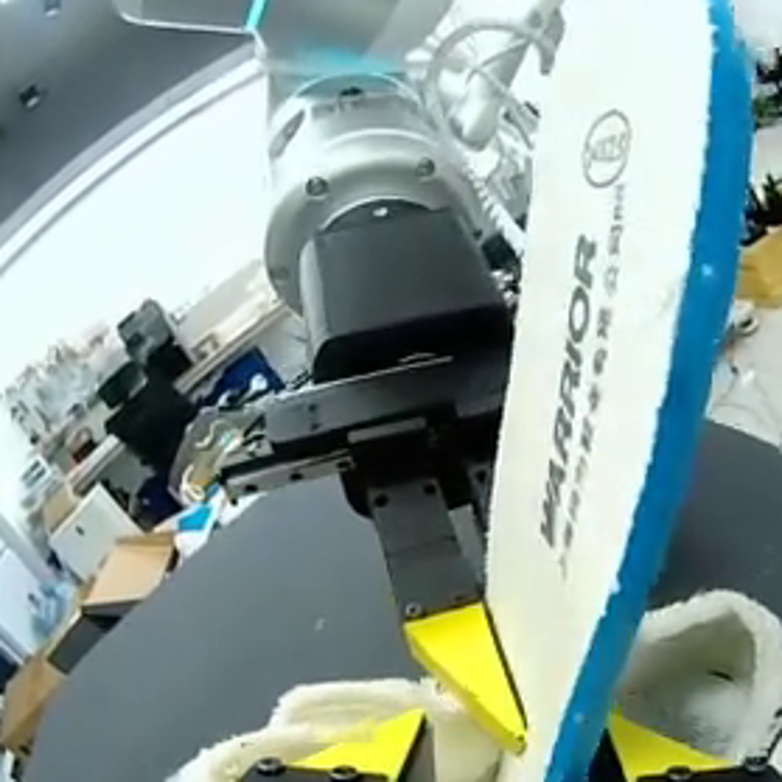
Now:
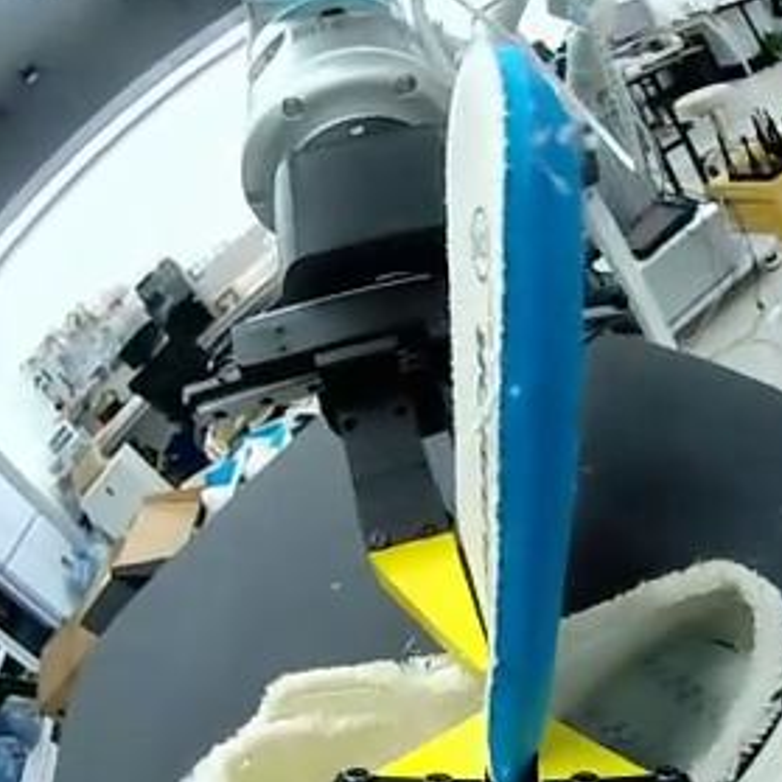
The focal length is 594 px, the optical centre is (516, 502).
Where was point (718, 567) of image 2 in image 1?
[721, 597]
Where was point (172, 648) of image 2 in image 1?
[149, 684]
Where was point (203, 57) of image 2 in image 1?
[200, 97]
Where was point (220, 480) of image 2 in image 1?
[193, 525]
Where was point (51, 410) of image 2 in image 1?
[26, 443]
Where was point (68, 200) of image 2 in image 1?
[57, 231]
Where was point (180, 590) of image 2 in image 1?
[163, 622]
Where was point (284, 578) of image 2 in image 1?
[269, 618]
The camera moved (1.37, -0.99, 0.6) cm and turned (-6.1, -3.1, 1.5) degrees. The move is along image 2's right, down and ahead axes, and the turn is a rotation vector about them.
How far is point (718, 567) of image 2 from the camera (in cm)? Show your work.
Same point in image 1: (721, 597)
Lens distortion: too large to triangulate
Depth ≈ 15.8 cm
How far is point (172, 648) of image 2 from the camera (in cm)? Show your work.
Same point in image 1: (149, 684)
Lens distortion: too large to triangulate
Depth ≈ 44.3 cm
